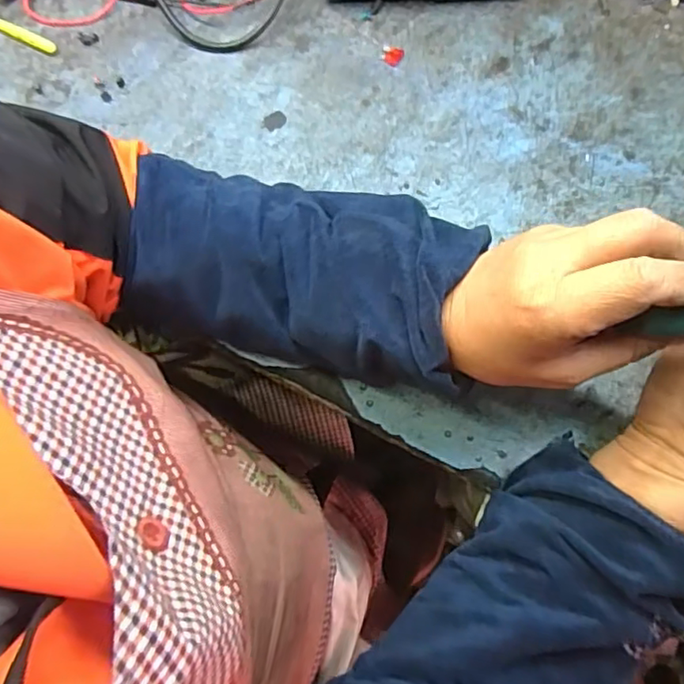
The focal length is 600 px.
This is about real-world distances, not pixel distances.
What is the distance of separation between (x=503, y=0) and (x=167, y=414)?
501 millimetres

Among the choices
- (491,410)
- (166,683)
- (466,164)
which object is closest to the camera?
(166,683)

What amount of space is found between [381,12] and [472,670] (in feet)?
1.796

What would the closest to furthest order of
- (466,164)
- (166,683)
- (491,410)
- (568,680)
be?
1. (166,683)
2. (568,680)
3. (491,410)
4. (466,164)

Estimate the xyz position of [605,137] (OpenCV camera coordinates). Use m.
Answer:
(0.229, -0.178, 0.495)

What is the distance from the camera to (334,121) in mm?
515

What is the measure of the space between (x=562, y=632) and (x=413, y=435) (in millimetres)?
148

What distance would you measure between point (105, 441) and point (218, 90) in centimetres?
36.3

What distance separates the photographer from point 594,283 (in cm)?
25.2

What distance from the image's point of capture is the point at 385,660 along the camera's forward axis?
1.136ft

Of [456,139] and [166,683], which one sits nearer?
[166,683]

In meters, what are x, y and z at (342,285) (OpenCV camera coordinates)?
(0.002, -0.031, 0.329)

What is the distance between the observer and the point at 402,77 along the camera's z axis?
53.3 centimetres

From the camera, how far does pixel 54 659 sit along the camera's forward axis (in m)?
0.229

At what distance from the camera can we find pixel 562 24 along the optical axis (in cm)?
54.2

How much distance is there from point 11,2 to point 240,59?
228 millimetres

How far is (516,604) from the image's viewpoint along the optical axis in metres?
0.327

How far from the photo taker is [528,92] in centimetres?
51.2

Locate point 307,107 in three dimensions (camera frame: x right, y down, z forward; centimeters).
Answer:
(-2.8, -20.4, 52.2)

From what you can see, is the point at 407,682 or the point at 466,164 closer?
the point at 407,682

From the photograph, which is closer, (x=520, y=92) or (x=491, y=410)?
(x=491, y=410)

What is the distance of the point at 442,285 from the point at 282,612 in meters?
0.249

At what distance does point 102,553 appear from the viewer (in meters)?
0.221
